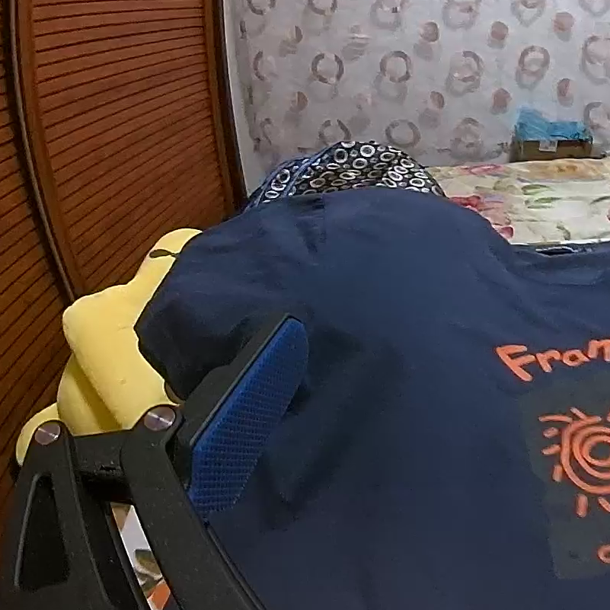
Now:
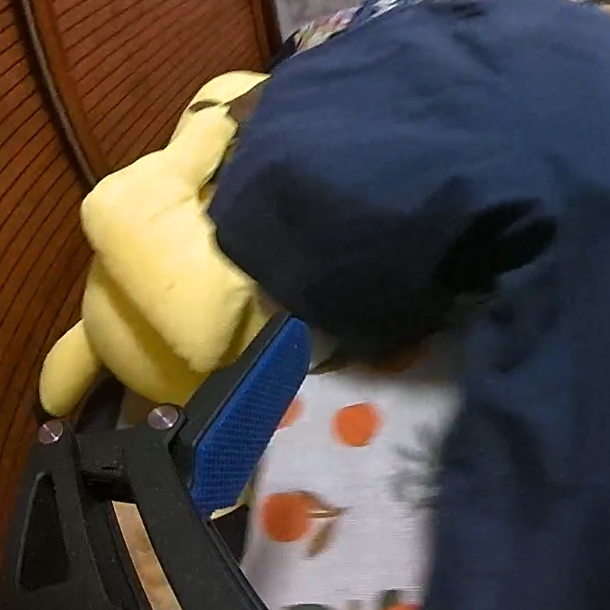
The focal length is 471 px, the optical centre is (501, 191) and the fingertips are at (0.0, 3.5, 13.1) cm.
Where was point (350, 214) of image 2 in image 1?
[198, 335]
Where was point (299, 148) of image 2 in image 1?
[185, 295]
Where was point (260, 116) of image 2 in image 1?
[175, 272]
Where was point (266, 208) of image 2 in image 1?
[166, 330]
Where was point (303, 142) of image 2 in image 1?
[188, 291]
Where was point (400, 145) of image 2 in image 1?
[237, 298]
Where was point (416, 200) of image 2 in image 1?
[231, 331]
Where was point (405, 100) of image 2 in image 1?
[249, 271]
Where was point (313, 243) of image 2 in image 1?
[184, 351]
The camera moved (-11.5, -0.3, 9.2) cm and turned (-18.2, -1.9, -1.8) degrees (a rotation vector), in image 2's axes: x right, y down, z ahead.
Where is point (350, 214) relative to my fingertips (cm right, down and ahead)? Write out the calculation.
In image 1: (198, 335)
Lens distortion: too large to triangulate
Depth by eye ≈ 14.6 cm
Right of the camera = (x - centre x) × depth / focal length = (350 - 501) × 14.6 / 471 = -4.7 cm
Down from the camera = (y - centre y) × depth / focal length = (214 - 191) × 14.6 / 471 = 0.7 cm
Offset = (right, down, depth) - fingertips = (-4.7, 0.7, 14.6) - (0.0, 3.5, 13.1) = (-4.7, -2.8, 1.5) cm
Between the fingers? no
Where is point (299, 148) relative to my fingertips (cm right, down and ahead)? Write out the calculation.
In image 1: (185, 295)
Lens distortion: too large to triangulate
Depth by eye ≈ 15.3 cm
Right of the camera ≈ -7.0 cm
Down from the camera ≈ -1.5 cm
Offset = (right, down, depth) - fingertips = (-7.0, -1.5, 15.3) - (0.0, 3.5, 13.1) = (-7.0, -5.0, 2.2) cm
Between the fingers? no
